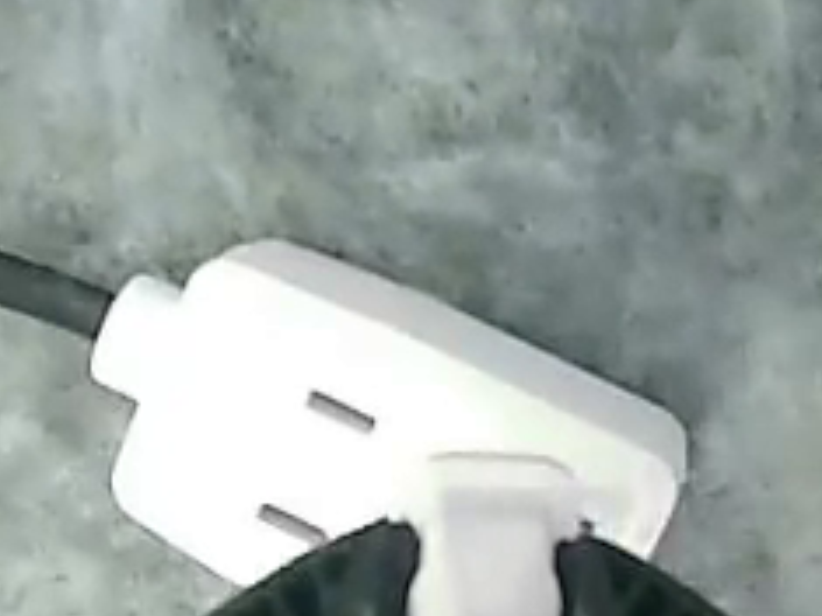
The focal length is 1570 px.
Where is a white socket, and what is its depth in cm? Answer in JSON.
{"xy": [358, 435], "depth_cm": 15.6}
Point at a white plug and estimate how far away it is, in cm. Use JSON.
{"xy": [487, 533], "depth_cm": 12.4}
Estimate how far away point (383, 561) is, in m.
0.119
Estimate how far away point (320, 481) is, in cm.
15.8
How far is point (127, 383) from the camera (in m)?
0.163
